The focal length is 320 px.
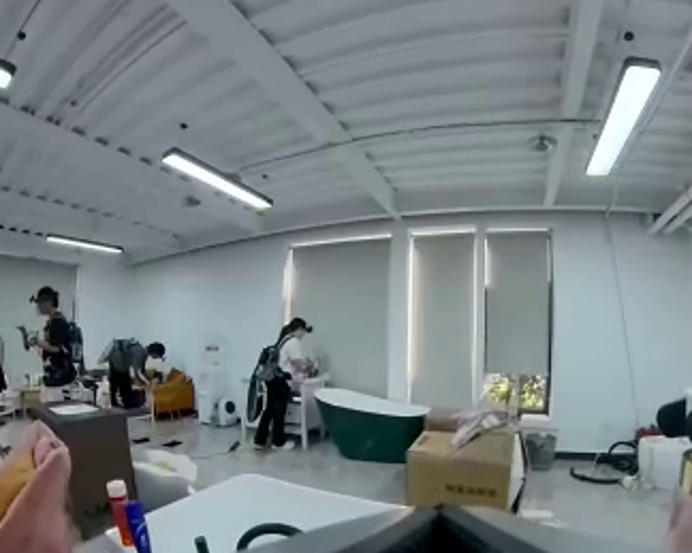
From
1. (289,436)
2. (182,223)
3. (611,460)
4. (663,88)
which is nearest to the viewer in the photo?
(663,88)

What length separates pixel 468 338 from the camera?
3.386 m

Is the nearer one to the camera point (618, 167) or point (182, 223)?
point (618, 167)

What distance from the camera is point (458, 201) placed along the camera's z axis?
11.108 ft

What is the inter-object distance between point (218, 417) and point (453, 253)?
3.947 m

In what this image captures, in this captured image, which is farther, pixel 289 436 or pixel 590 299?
pixel 289 436

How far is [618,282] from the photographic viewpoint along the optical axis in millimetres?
2628

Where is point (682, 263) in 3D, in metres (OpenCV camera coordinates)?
(3.458, -0.367, 2.289)

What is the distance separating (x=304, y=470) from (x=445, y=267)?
2.691 m

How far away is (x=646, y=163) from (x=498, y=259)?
182.8cm

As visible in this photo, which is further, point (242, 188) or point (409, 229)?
point (409, 229)

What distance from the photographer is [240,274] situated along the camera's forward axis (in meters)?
5.040

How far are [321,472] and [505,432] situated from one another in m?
1.781

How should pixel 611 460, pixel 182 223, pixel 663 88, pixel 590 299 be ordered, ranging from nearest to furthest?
pixel 663 88, pixel 611 460, pixel 590 299, pixel 182 223

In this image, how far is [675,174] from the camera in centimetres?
204.1

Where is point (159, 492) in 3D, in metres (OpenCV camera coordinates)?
(-1.411, 1.397, 1.896)

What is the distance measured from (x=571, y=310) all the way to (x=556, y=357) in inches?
21.33

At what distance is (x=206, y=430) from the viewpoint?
4098 millimetres

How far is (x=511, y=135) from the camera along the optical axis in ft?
7.738

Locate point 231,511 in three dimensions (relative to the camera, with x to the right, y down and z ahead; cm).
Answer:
(-56.8, 99.1, 120.3)

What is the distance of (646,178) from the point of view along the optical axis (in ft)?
7.454

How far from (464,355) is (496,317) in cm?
57.8

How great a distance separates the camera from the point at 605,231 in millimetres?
2812
